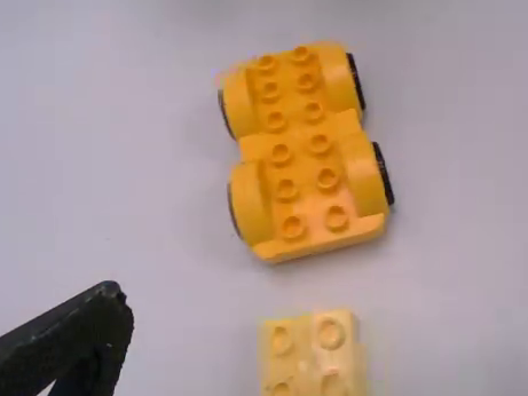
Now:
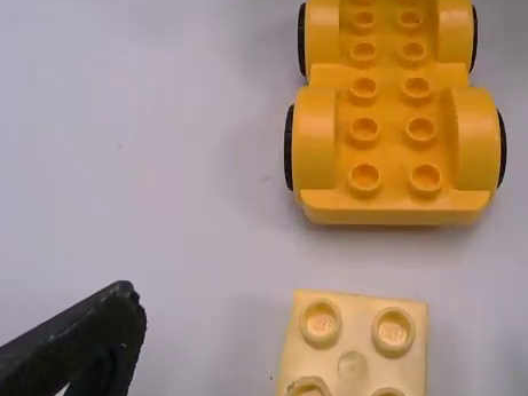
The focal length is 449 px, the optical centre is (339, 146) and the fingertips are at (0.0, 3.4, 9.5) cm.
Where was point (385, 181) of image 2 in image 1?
[308, 225]
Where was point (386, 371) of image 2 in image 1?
[328, 362]
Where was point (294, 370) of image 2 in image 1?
[269, 377]
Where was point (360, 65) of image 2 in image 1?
[275, 131]
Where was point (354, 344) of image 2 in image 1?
[304, 349]
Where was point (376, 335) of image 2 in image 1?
[318, 339]
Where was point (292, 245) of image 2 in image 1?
[256, 283]
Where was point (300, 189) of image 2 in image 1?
[250, 245]
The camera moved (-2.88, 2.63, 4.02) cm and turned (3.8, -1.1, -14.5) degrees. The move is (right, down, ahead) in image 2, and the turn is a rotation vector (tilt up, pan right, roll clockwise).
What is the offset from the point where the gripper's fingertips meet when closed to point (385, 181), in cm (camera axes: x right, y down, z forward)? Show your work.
Match in image 1: (308, 225)
Lens distortion: small
Without the rotation = (308, 225) rotated by (-3.8, 1.1, 14.5) degrees = (293, 246)
Shift in x = 293 − 385 = -92 px
Pixels from centre = 293 − 339 = -46 px
Depth = (focal length × move right − pixels from centre × move ahead) / shift = (449 × (-2.88) − (-46) × 4.02) / (-92) = (-1293.12 − (-184.92)) / (-92) = -1108.2 / (-92) = 12.0 cm
Right of the camera = (x − centre x) × depth / focal length = (385 − 339) × 12.0 / 449 = 1.2 cm
Down from the camera = (y − centre y) × depth / focal length = (181 − 146) × 12.0 / 449 = 0.9 cm
Offset = (right, down, depth) − fingertips = (1.2, 0.9, 12.0) − (0.0, 3.4, 9.5) = (1.2, -2.5, 2.5) cm
If I closed now, would that point be between the fingertips? no
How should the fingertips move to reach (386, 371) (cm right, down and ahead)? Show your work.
Match in image 1: (328, 362)
Lens distortion: small
Without the rotation = (328, 362) rotated by (-3.8, 1.1, 14.5) degrees = (277, 390)
Shift in x = 277 − 386 = -109 px
Pixels from centre = 277 − 339 = -62 px
Depth = (focal length × move right − pixels from centre × move ahead) / shift = (449 × (-2.88) − (-62) × 4.02) / (-109) = (-1293.12 − (-249.24)) / (-109) = -1043.88 / (-109) = 9.6 cm
Right of the camera = (x − centre x) × depth / focal length = (386 − 339) × 9.6 / 449 = 1.0 cm
Down from the camera = (y − centre y) × depth / focal length = (371 − 146) × 9.6 / 449 = 4.8 cm
Offset = (right, down, depth) − fingertips = (1.0, 4.8, 9.6) − (0.0, 3.4, 9.5) = (1.0, 1.4, 0.1) cm
If I closed now, would that point be between the fingertips? maybe
